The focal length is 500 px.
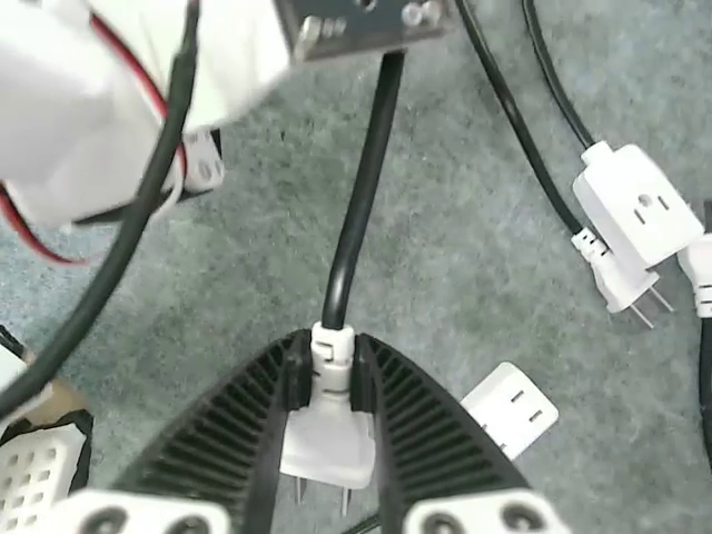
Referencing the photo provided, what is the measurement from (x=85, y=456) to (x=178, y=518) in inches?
7.90

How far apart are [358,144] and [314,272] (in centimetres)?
6.4

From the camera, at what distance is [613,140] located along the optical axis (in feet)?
0.782

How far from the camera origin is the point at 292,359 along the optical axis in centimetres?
11.7

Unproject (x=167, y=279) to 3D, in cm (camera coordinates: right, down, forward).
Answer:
(-9.4, 0.6, 23.6)

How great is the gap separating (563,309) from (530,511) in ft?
0.593

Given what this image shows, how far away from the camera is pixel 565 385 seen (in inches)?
9.58

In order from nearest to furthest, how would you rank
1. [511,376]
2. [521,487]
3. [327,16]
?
1. [521,487]
2. [327,16]
3. [511,376]

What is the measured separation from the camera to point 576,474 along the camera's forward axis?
0.245 meters

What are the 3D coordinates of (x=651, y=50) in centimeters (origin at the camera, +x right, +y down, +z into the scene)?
(13.4, -10.2, 23.7)

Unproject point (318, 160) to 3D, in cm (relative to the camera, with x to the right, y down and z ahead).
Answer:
(-2.3, -5.0, 23.5)

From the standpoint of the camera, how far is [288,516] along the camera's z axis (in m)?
0.243

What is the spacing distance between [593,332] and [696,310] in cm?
4.9

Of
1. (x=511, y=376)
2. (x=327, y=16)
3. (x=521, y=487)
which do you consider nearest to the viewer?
(x=521, y=487)

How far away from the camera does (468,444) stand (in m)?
0.092

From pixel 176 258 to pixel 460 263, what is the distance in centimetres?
13.4

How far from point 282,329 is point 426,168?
0.103 metres

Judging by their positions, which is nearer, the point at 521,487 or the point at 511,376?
the point at 521,487

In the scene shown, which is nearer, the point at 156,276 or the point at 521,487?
the point at 521,487

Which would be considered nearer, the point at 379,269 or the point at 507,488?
the point at 507,488

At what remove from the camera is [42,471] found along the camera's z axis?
21.4 centimetres

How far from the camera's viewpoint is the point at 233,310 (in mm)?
238

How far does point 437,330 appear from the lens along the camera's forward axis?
0.241 m
